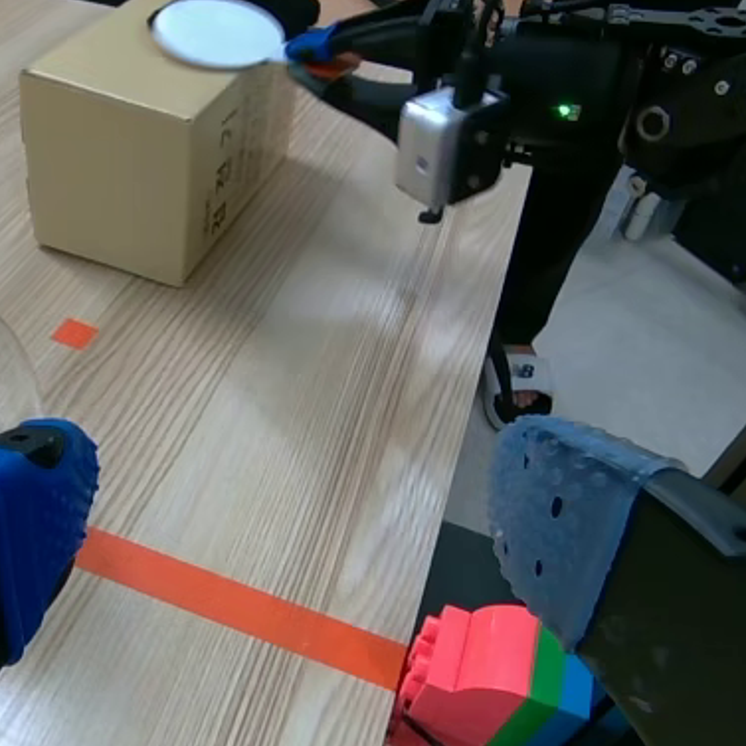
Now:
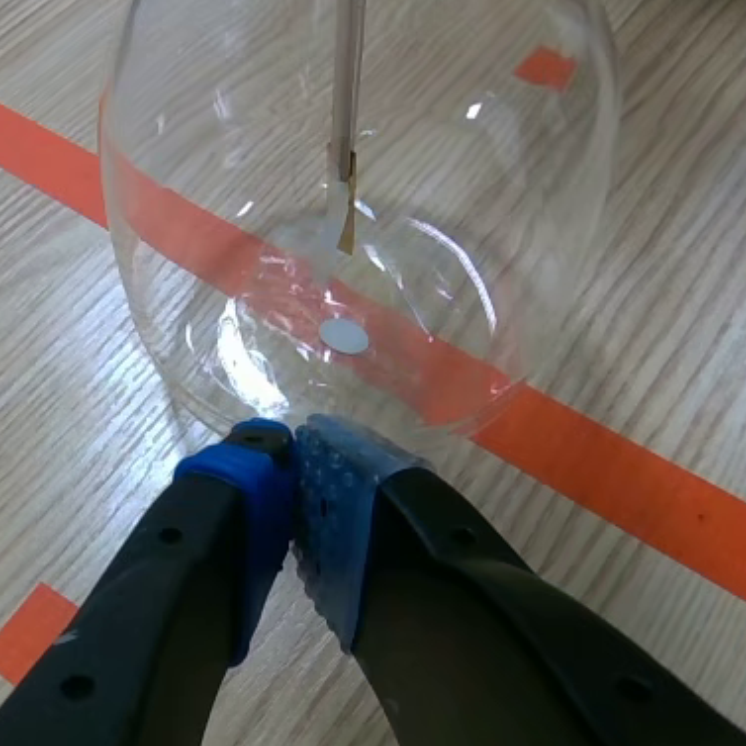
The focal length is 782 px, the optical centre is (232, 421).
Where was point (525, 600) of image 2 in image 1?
on the gripper
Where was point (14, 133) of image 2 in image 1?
out of view
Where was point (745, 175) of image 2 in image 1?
[162, 387]
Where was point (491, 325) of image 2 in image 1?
hidden
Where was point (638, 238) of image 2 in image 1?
[107, 426]
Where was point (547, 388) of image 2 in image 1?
hidden
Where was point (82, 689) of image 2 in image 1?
on the gripper
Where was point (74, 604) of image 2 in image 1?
out of view
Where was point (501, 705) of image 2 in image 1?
on the gripper
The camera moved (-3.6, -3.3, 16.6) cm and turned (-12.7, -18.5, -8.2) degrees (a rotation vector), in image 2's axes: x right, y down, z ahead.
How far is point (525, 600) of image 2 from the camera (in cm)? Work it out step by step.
Same point in image 1: it moves with the camera, so can't triangulate
Estimated depth ≈ 7.7 cm
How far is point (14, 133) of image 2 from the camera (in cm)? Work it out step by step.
Same point in image 1: out of view, so can't triangulate
Estimated depth ≈ 24.0 cm
